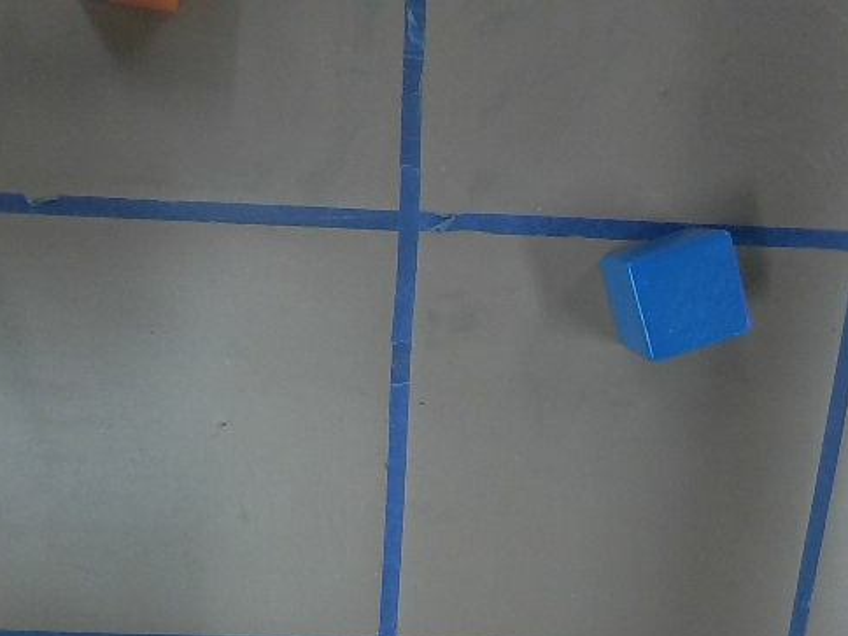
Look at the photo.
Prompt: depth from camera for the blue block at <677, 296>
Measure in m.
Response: 0.374 m, roughly.

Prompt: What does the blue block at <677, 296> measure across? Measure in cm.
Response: Somewhere near 6.1 cm.

